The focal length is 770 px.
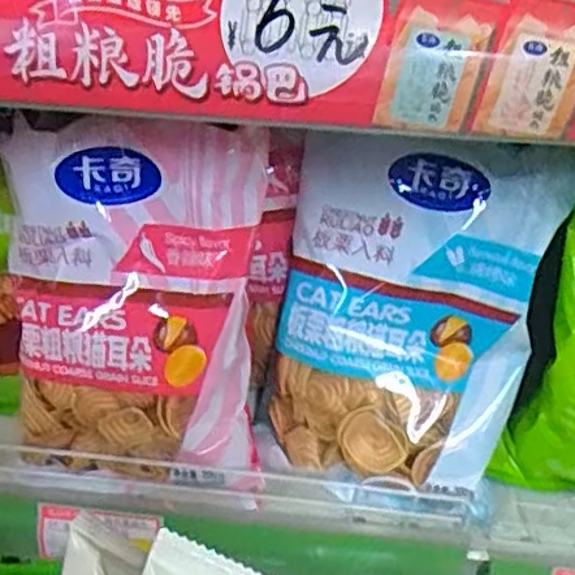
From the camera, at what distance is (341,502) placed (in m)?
0.43

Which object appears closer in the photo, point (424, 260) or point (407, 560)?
point (424, 260)

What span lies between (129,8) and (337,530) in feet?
0.98

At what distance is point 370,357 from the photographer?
416 mm

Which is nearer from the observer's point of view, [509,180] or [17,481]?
[509,180]

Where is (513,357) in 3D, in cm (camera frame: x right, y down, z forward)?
(12.4, 3.8, 43.1)

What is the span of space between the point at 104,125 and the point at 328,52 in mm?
138

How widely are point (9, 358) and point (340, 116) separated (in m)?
0.27

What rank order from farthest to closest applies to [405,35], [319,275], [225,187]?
[319,275] → [225,187] → [405,35]

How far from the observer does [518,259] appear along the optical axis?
0.40 metres

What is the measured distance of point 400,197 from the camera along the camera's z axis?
1.326ft

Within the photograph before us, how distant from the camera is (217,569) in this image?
22.9 cm

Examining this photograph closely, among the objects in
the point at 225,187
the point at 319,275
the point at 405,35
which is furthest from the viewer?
the point at 319,275

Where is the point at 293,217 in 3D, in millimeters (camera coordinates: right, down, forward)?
(3, -40, 441)

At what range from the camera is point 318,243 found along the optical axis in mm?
414

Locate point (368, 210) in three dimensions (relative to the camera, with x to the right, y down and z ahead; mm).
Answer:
(43, -41, 409)

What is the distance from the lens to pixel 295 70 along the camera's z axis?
0.29 m

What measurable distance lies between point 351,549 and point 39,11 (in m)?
0.33

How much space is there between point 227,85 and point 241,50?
0.045ft

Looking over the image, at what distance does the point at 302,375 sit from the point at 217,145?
0.447 feet

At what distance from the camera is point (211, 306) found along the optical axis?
0.38 metres

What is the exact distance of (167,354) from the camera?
0.39 m

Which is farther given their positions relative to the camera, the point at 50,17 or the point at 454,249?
the point at 454,249
